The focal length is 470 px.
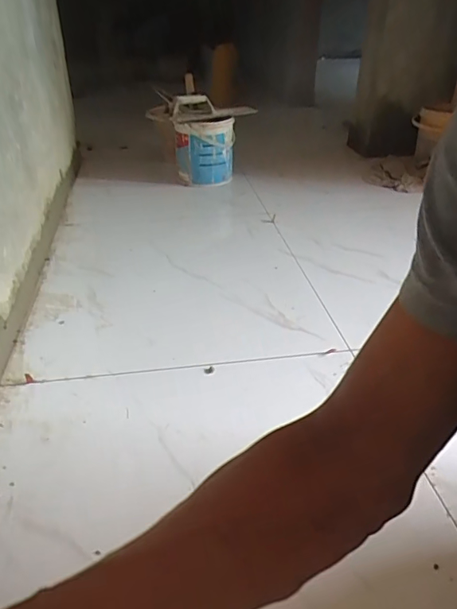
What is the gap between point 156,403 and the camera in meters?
0.68

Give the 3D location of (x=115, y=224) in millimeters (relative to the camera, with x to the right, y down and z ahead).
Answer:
(-303, -215, 1269)

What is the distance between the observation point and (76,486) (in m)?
0.57

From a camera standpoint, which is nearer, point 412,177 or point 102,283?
point 102,283

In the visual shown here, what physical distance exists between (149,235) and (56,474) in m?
0.69

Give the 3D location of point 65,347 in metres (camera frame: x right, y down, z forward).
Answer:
(-0.271, 0.071, 0.786)

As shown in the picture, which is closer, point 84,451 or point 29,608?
point 29,608

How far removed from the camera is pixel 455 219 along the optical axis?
237 millimetres

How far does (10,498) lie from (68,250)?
678mm

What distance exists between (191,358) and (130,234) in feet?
1.73

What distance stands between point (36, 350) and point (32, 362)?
1.23 inches

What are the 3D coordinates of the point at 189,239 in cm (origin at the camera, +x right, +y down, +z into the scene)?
(-9.8, -16.1, 117.2)

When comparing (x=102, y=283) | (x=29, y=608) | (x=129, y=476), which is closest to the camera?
(x=29, y=608)

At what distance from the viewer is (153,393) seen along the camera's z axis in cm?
69.8

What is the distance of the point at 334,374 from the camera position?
29.22 inches

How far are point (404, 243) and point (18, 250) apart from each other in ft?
2.80

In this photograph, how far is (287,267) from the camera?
106.5 cm

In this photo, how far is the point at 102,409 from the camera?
0.66m

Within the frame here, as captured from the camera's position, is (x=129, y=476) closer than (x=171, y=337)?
Yes

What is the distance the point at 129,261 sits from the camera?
3.335ft

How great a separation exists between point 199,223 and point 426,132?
1.19m

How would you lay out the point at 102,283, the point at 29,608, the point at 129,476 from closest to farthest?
the point at 29,608, the point at 129,476, the point at 102,283

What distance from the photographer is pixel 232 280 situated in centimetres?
100.0
